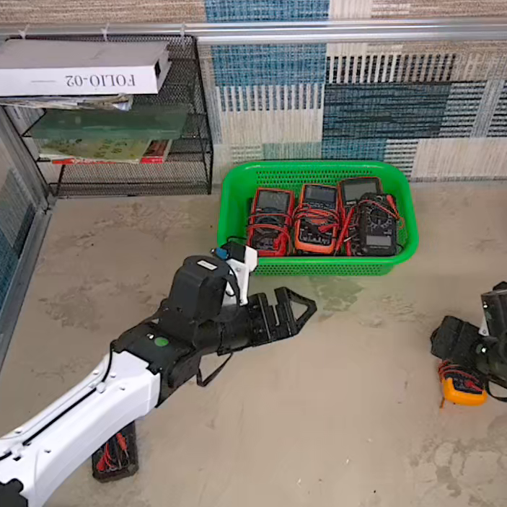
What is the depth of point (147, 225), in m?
1.17
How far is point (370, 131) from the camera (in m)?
1.17
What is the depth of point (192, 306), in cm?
62.4
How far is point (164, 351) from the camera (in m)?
0.60
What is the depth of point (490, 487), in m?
0.83
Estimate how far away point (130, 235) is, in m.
1.16
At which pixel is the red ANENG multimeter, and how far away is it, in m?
(355, 190), 1.085 m
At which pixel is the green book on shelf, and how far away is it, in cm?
(83, 133), 95.5 cm
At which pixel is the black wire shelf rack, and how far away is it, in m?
(192, 162), 1.034 m
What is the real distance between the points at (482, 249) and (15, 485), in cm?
94.7
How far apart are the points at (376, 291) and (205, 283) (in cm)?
50.8
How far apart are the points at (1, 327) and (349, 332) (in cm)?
67.8
